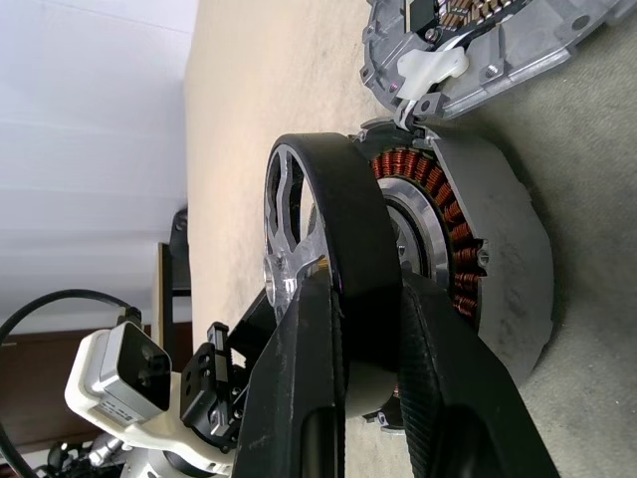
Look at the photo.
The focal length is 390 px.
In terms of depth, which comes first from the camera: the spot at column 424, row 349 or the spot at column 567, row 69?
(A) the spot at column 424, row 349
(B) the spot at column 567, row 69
A
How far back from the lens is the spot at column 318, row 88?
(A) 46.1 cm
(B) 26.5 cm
B
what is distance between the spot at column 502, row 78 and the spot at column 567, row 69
2.0 cm
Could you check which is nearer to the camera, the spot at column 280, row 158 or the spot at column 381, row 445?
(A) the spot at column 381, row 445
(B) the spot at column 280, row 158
B
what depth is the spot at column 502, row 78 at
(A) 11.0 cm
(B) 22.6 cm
A
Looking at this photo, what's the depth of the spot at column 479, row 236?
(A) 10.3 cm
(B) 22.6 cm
A
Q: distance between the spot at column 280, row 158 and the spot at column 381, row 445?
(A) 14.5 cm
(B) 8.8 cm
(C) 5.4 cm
A
